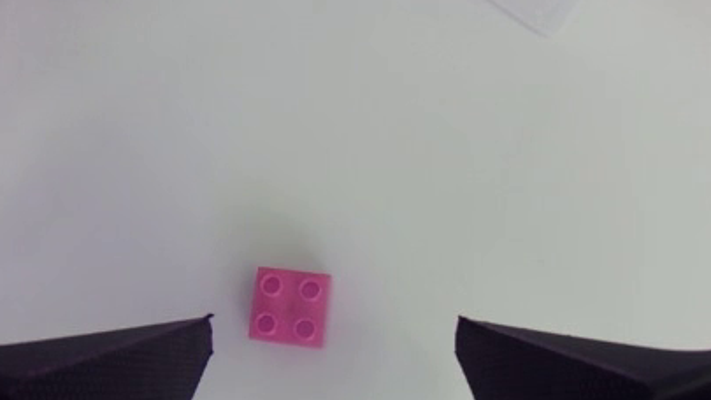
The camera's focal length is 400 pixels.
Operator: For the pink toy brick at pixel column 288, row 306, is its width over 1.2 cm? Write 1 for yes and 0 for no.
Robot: 1
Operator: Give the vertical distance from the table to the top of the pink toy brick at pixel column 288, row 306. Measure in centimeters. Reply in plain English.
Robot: Its top is 2.0 cm up.
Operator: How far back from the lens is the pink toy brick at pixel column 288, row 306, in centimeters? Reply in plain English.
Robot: 16.3 cm, roughly.
